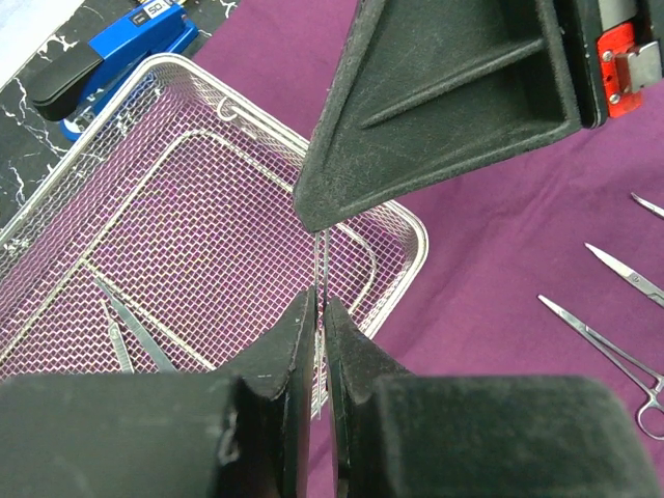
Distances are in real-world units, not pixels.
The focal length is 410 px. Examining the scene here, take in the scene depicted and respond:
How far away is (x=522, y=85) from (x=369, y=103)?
0.133ft

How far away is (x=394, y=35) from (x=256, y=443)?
10.0cm

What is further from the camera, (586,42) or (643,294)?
(643,294)

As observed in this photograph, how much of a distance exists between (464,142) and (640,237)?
12.17 inches

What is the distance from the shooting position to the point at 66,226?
33.1 cm

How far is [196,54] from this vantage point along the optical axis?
1.207 ft

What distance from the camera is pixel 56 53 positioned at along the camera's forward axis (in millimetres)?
376

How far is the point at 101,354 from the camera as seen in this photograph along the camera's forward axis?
330mm

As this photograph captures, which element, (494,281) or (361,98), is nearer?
(361,98)

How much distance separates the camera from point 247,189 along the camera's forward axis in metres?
0.347

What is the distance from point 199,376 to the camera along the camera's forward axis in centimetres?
3.4

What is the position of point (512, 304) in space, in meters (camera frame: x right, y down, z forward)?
(0.151, 0.043, 0.327)

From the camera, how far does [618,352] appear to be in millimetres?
317

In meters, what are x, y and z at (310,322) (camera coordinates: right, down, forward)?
(-0.004, 0.020, 0.113)

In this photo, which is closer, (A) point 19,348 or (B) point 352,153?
(B) point 352,153

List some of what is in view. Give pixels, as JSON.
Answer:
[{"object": "thin steel instrument", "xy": [327, 266]}]

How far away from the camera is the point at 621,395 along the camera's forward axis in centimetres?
31.4

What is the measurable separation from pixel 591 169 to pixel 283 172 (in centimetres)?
25.9
